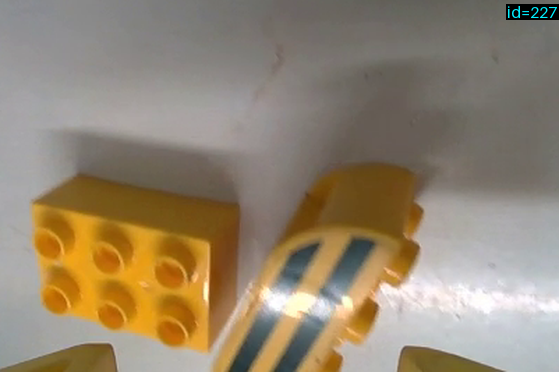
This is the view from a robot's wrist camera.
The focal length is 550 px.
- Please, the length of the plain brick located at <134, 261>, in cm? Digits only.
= 5
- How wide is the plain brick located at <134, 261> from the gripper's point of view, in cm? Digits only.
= 4
